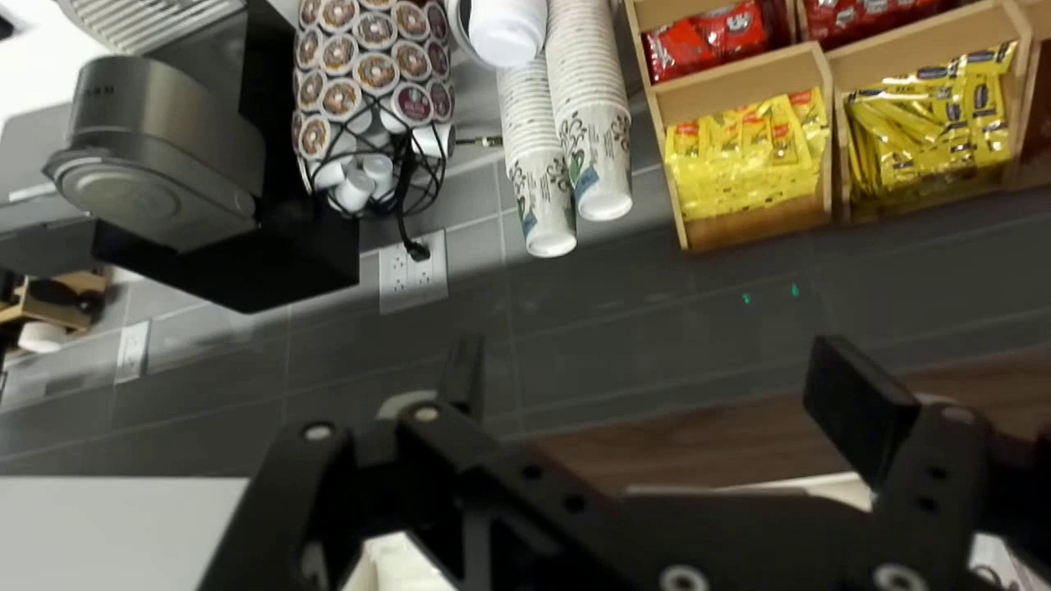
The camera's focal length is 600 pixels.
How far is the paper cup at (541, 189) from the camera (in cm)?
70.8
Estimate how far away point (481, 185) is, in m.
0.936
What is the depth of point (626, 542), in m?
0.075
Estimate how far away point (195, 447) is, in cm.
96.6
